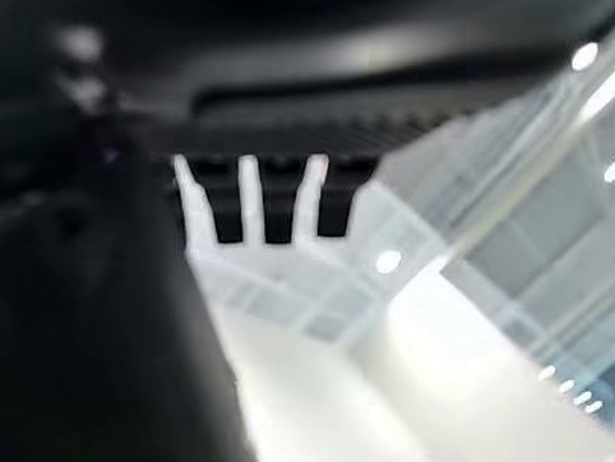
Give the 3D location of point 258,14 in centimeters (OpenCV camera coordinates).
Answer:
(-0.5, -2.1, 4.5)

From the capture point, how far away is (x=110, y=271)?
2.22 inches

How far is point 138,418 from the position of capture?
0.06 m

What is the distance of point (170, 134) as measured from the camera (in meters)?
0.06

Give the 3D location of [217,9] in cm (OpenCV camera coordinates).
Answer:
(-0.9, -2.1, 4.5)

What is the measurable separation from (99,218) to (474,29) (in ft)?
0.15

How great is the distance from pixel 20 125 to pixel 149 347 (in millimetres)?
32

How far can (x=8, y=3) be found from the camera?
4.2 cm

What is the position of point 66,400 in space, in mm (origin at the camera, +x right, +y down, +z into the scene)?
(-32, 23, 58)

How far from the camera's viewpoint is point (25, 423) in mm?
58

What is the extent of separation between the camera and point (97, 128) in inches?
2.11

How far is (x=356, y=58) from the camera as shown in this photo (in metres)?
0.05

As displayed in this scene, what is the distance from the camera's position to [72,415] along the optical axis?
5.8 cm

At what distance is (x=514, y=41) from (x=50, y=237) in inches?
2.25

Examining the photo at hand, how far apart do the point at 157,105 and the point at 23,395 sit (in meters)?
0.04

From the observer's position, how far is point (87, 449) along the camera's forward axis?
0.199ft
